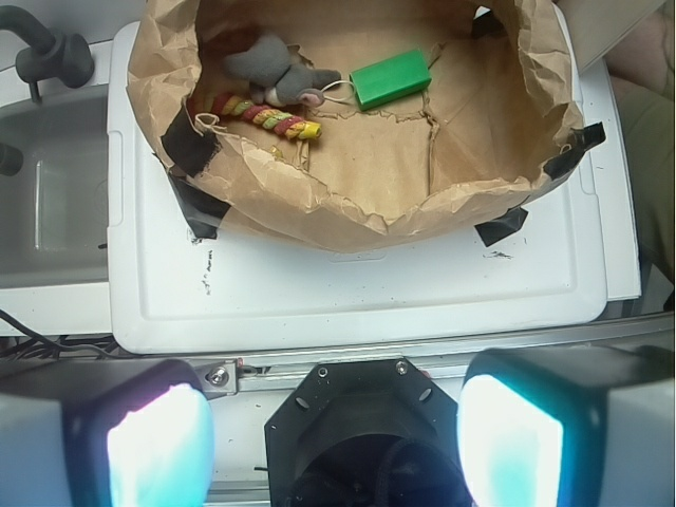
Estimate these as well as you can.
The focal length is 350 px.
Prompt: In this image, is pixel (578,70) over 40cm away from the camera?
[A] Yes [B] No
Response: [B]

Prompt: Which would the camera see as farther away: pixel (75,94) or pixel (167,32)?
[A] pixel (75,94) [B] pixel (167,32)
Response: [A]

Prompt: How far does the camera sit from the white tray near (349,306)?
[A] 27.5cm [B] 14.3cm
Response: [A]

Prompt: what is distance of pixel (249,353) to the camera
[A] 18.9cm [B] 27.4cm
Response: [B]

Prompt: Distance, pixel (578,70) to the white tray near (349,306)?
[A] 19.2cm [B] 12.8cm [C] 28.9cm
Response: [C]

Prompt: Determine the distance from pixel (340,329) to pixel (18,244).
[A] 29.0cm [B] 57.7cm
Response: [A]

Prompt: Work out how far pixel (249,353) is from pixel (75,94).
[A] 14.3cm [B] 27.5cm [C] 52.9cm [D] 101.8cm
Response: [B]

